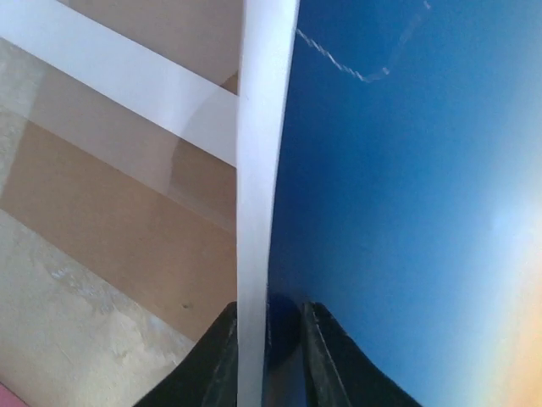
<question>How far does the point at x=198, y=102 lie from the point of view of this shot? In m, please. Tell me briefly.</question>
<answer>From the viewpoint of this photo, the point at x=198, y=102 is 0.134 m away.</answer>
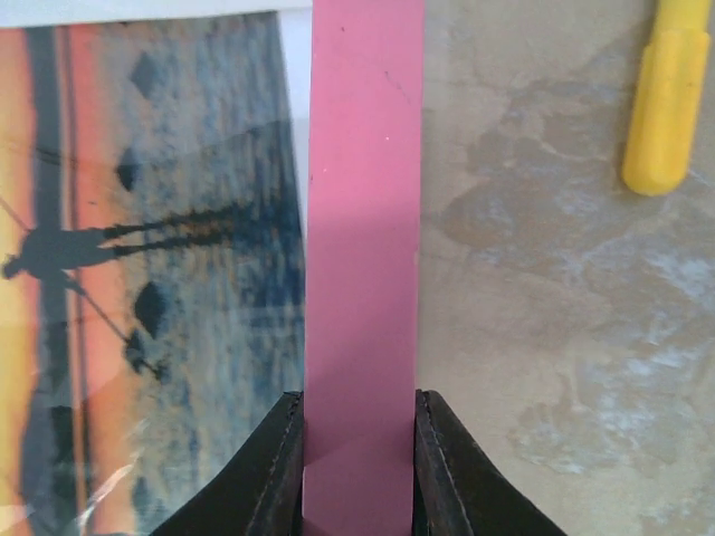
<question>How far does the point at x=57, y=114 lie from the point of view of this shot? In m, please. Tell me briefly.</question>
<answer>From the viewpoint of this photo, the point at x=57, y=114 is 0.186 m away.</answer>
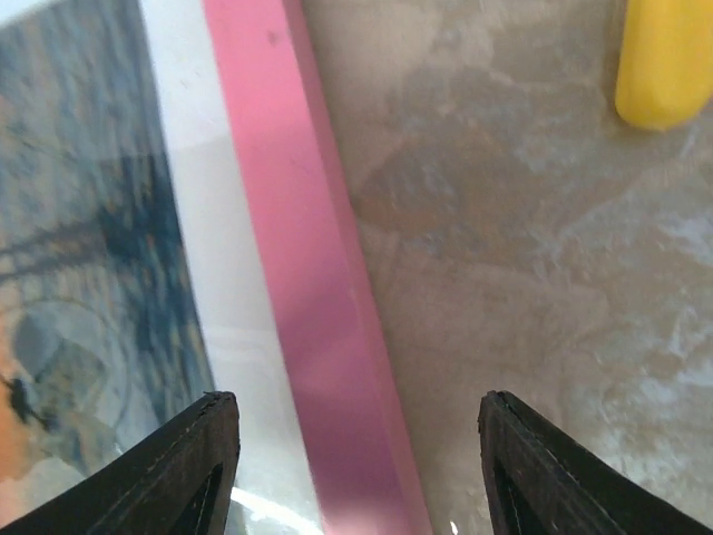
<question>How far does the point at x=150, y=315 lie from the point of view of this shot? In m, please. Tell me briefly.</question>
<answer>From the viewpoint of this photo, the point at x=150, y=315 is 0.130 m away.</answer>
